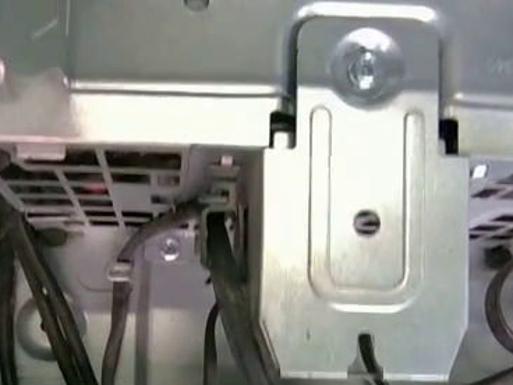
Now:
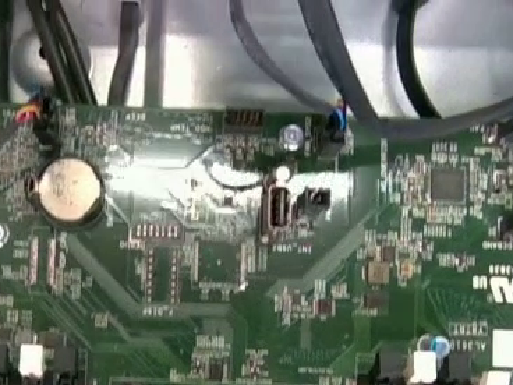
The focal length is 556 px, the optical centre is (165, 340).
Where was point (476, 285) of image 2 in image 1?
out of view
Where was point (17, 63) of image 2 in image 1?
[20, 330]
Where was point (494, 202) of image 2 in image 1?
out of view
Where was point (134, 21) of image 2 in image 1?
[125, 297]
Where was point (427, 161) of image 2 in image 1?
out of view
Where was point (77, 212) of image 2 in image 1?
out of view
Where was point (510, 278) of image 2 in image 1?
out of view
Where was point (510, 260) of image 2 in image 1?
out of view
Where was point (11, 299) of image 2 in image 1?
out of view
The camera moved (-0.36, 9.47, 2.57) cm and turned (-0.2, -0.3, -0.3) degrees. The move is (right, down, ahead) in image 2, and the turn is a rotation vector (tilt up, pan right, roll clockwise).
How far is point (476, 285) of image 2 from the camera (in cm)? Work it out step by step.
Match in image 1: out of view, so can't triangulate
Depth ~ 17.9 cm
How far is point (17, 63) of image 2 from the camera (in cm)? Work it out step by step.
Match in image 1: (20, 330)
Lens distortion: small
With the camera's turn undone = (20, 330) rotated by (0.2, 0.3, 0.3) degrees = (23, 327)
Shift in y = 327 - 63 = 264 px
Pixels from centre = 327 - 340 = -13 px
Depth = (focal length * move down - pixels from centre * move ahead) / shift = (556 * 9.47 - (-13) * 2.57) / 264 = (5265.32 - (-33.41)) / 264 = 5298.73 / 264 = 20.1 cm
